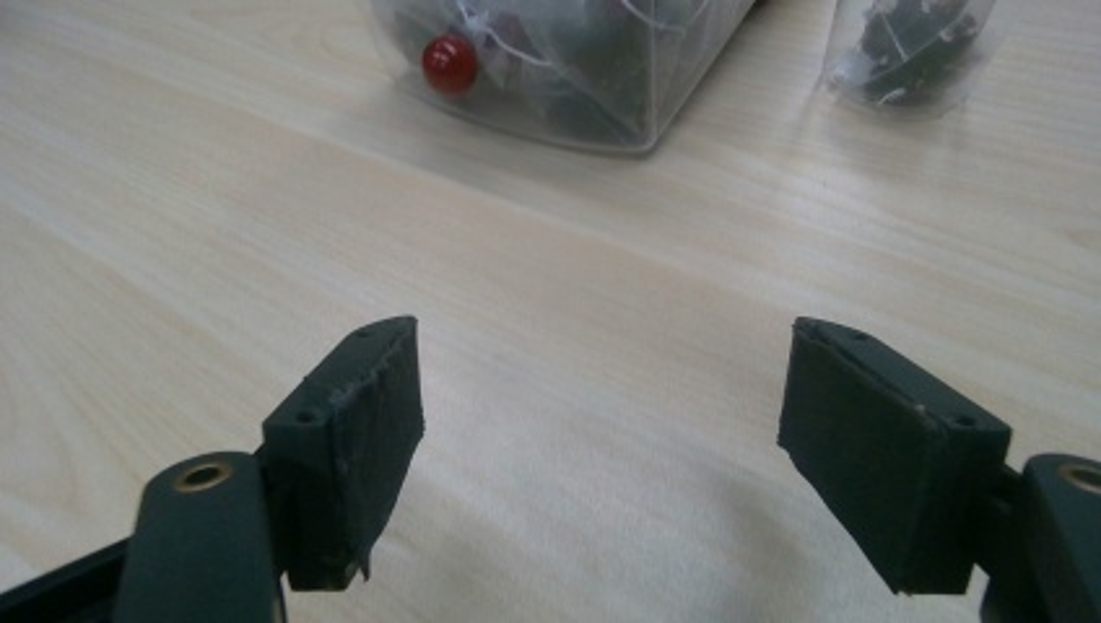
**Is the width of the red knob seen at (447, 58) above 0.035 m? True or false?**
False

